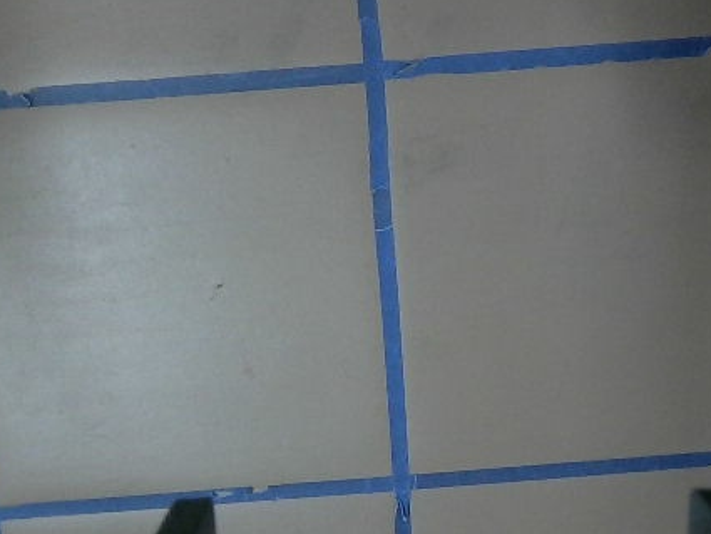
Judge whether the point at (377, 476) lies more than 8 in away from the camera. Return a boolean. true
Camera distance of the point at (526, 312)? 17.1 in or so.
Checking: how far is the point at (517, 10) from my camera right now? Somewhere near 15.3 in.
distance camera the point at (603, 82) I'd say 15.6 in.
